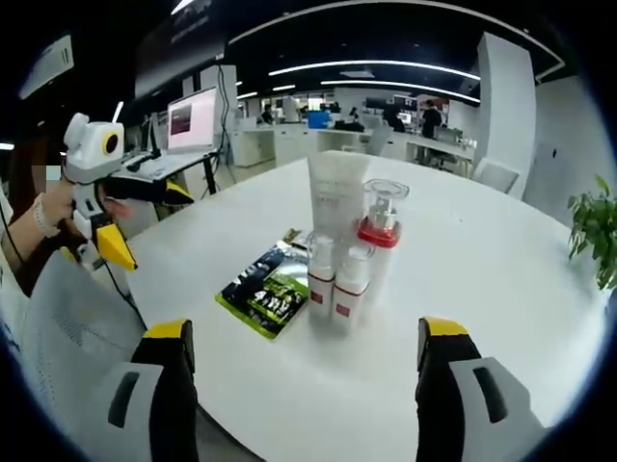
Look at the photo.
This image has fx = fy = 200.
(1) is the camera less than 8cm away from the pump bottle located at 379,231
(1) Yes
(2) No
Solution: 2
(2) From this vantage point, how far off is the surface at 169,100?
(1) 313cm
(2) 187cm
Solution: 1
(3) How far into the scene is the surface at 288,304, counting from the camera?
(1) 175cm
(2) 92cm
(3) 49cm
(4) 26cm
Solution: 4
